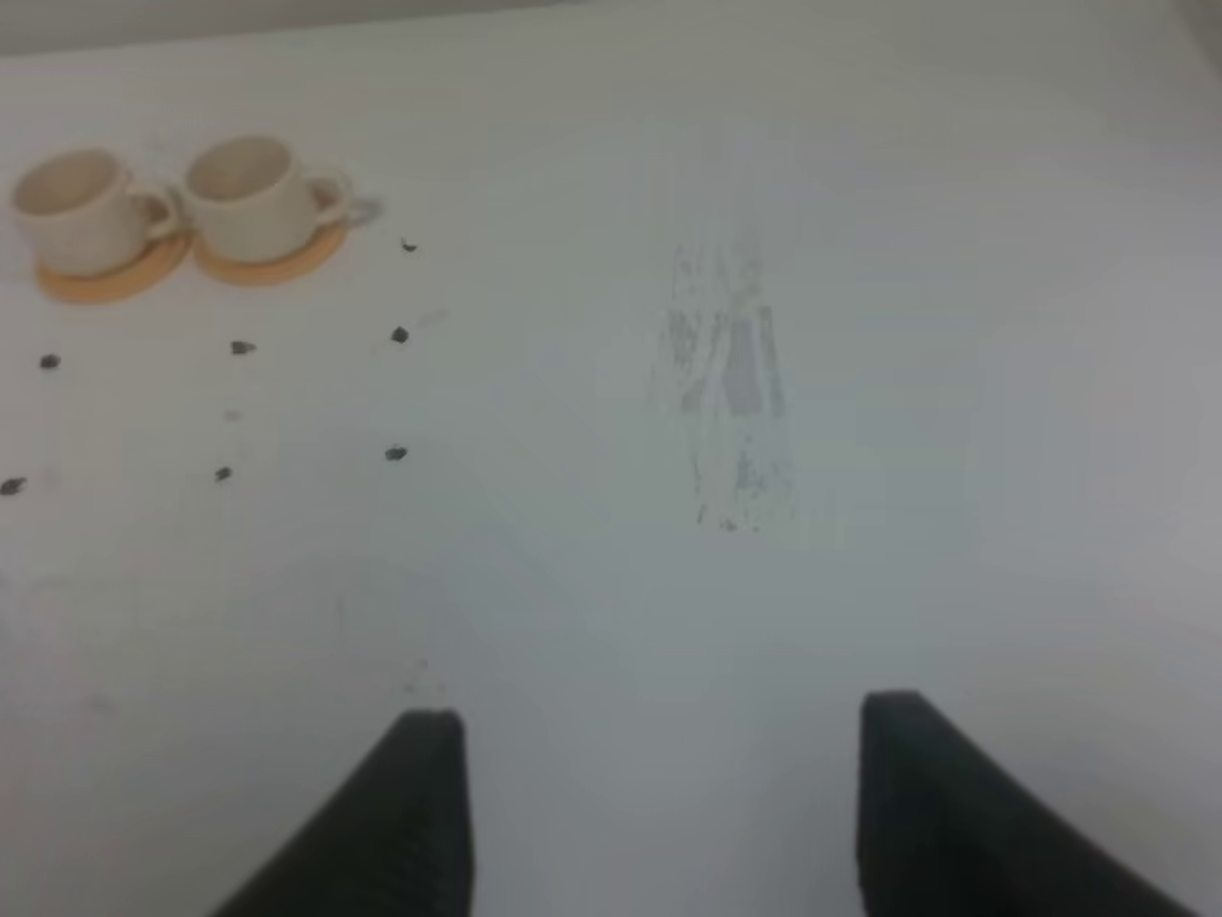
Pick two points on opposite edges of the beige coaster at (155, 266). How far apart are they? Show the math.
Physical span ≈ 6.4 cm
Edges: (43, 290), (179, 260)
Span in the image = sqrt((179 - 43)^2 + (290 - 260)^2) = 139 px
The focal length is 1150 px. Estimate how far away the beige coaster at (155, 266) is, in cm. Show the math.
Distance from the camera = focal length * physical span / span in the image = 1150 * 6.4 / 139 = 52.9 cm
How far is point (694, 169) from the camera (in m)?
0.582
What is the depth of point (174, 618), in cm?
42.9
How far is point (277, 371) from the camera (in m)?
0.512
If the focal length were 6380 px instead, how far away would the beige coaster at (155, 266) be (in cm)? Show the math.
Distance from the camera = focal length * physical span / span in the image = 6380 * 6.4 / 139 = 293.8 cm
